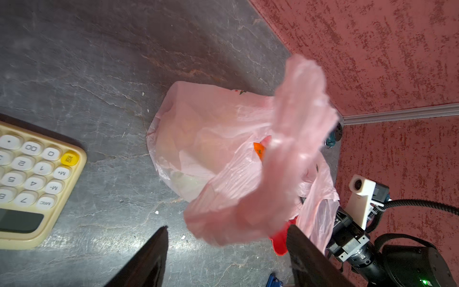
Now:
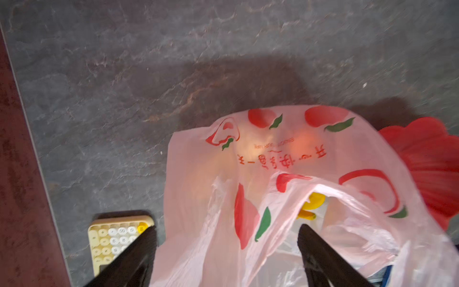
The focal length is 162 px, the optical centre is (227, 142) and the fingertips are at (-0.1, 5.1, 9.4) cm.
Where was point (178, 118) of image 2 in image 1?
[176, 79]
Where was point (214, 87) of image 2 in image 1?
[212, 78]
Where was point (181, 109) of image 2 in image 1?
[182, 74]
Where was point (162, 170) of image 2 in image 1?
[133, 110]
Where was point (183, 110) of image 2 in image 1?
[183, 76]
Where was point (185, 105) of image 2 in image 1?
[187, 73]
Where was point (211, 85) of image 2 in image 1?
[211, 76]
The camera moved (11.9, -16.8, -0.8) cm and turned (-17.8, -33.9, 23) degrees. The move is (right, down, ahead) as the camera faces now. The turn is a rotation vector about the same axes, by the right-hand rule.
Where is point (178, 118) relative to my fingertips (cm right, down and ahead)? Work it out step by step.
Match in image 1: (176, 79)
Lens distortion: small
Without the rotation = (176, 79) rotated by (17.8, 33.9, -23) degrees = (238, 27)
Disparity in y = 27 - 118 = -91 px
Pixels from centre = 27 - 142 = -115 px
Depth = (focal length * move down - pixels from centre * move ahead) / disparity = (162 * (-16.8) - (-115) * (-0.8)) / (-91) = (-2721.6 - 92) / (-91) = -2813.6 / (-91) = 30.9 cm
Right of the camera ≈ -9.3 cm
Down from the camera ≈ -4.2 cm
Offset = (right, down, depth) - fingertips = (-9.3, -4.2, 30.9) - (-0.1, 5.1, 9.4) = (-9.2, -9.3, 21.5) cm
If I closed now, would that point be between the fingertips? no
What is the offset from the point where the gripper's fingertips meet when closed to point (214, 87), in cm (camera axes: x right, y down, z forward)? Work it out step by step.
Match in image 1: (212, 78)
Lens distortion: small
Without the rotation = (212, 78) rotated by (17.8, 33.9, -23) degrees = (274, -7)
Disparity in y = -7 - 87 = -94 px
Pixels from centre = -7 - 142 = -149 px
Depth = (focal length * move down - pixels from centre * move ahead) / disparity = (162 * (-16.8) - (-149) * (-0.8)) / (-94) = (-2721.6 - 119.2) / (-94) = -2840.8 / (-94) = 30.2 cm
Right of the camera ≈ -2.6 cm
Down from the camera ≈ -9.7 cm
Offset = (right, down, depth) - fingertips = (-2.6, -9.7, 30.2) - (-0.1, 5.1, 9.4) = (-2.5, -14.8, 20.8) cm
If I closed now, would that point be between the fingertips? no
